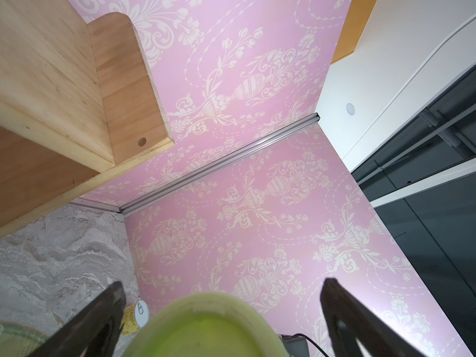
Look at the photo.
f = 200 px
distance left right from fingers to the pale green lid located at (203,327)?
Left 0.9cm

Along the gripper frame's vertical axis, how far is the pale green lid located at (203,327) from where the gripper points?
Down 0.4cm

